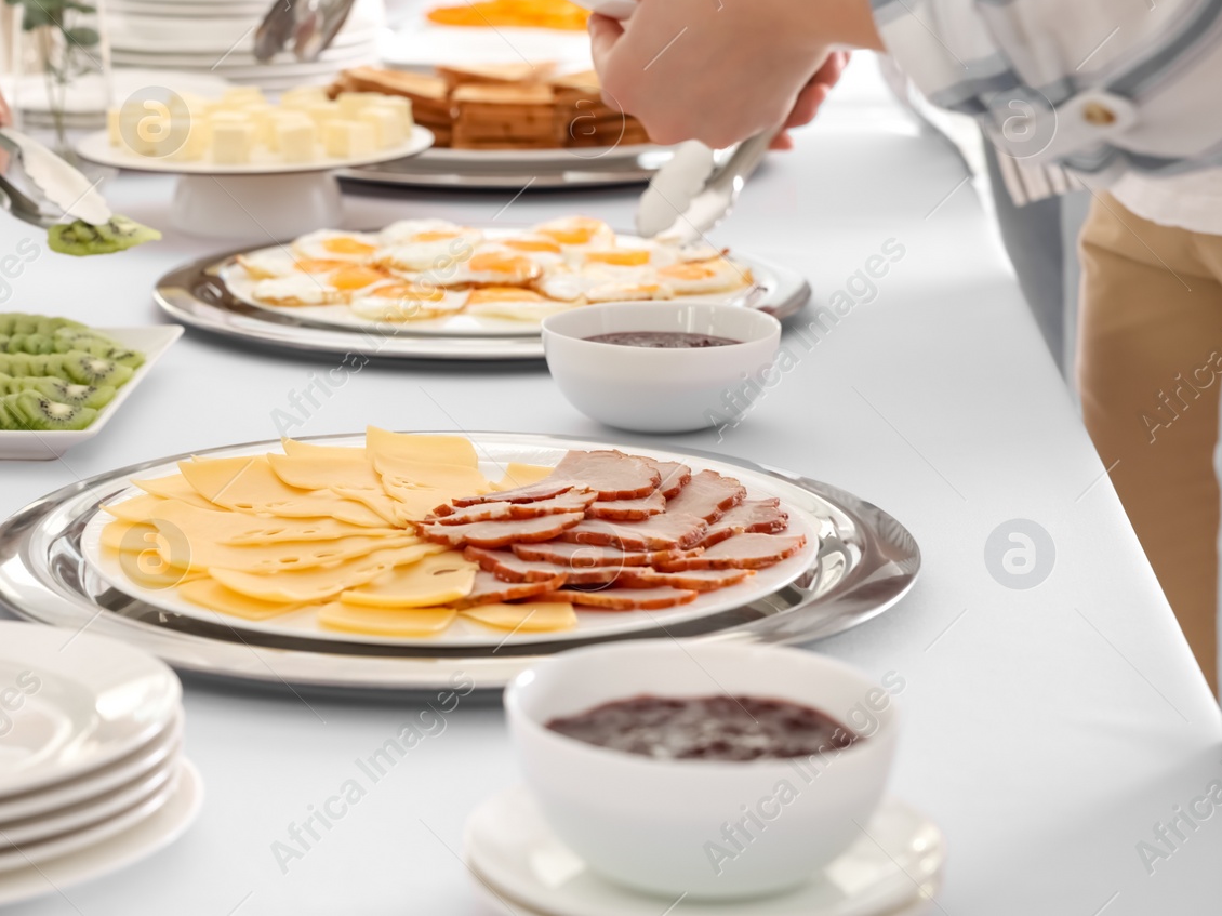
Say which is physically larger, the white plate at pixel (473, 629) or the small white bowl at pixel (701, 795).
The white plate.
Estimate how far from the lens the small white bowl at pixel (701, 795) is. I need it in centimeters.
About 87.4 cm.
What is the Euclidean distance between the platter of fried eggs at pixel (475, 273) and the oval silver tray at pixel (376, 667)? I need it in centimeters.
About 61.0 cm.
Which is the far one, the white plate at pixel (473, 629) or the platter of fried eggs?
The platter of fried eggs.
